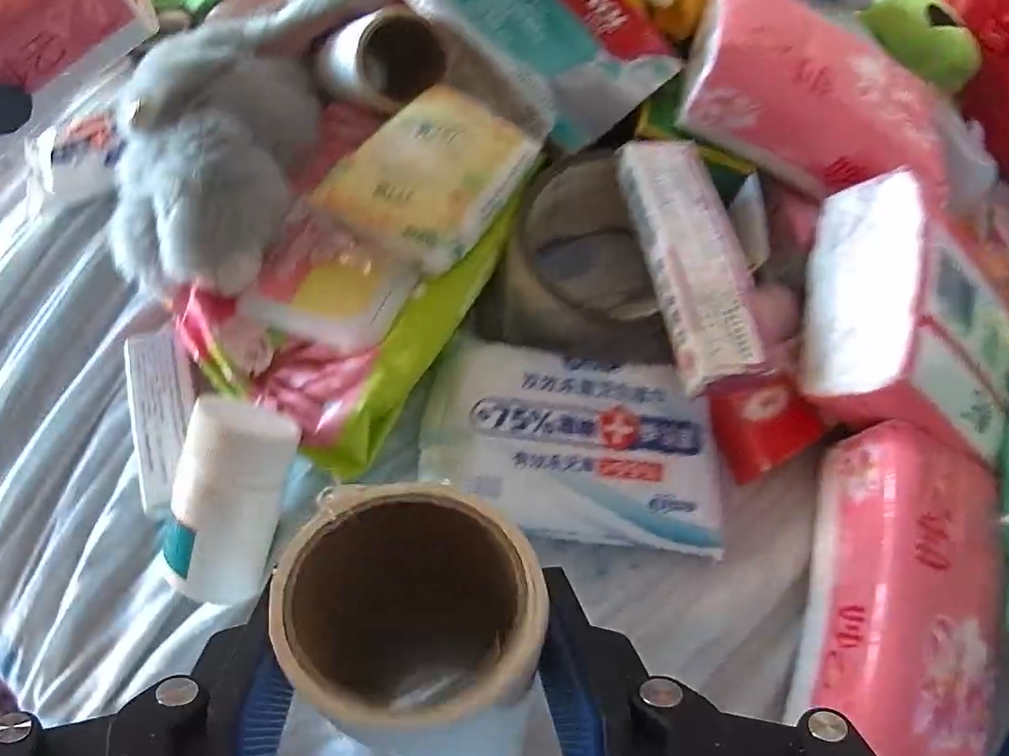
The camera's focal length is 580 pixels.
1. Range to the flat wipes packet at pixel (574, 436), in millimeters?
Estimated at 189 millimeters.
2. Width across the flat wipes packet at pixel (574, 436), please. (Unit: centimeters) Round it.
6 centimeters wide.
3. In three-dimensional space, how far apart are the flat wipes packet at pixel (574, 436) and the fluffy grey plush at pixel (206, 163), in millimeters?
It's about 157 millimeters.
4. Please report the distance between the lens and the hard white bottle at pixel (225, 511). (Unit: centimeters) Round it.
It's about 16 centimeters away.
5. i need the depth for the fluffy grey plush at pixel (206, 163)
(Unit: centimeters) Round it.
Roughly 18 centimeters.
